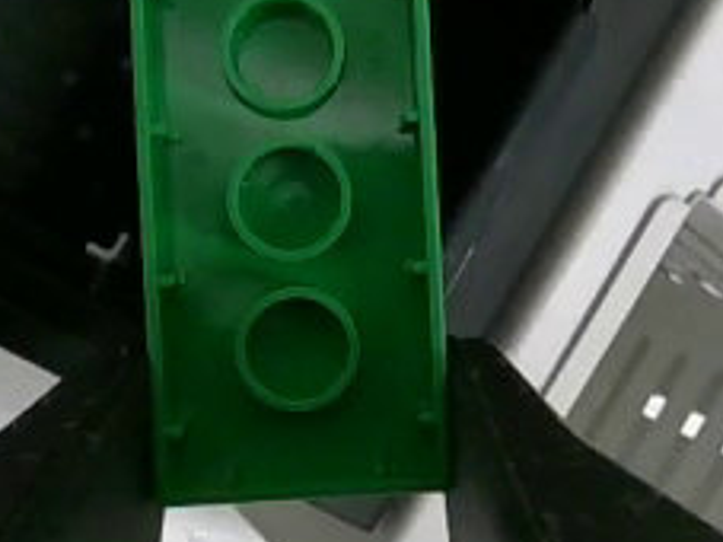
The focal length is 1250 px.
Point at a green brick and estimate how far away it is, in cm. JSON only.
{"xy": [281, 7], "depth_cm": 13.6}
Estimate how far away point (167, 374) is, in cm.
13.7
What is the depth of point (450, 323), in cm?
18.4
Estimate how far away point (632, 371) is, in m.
0.300
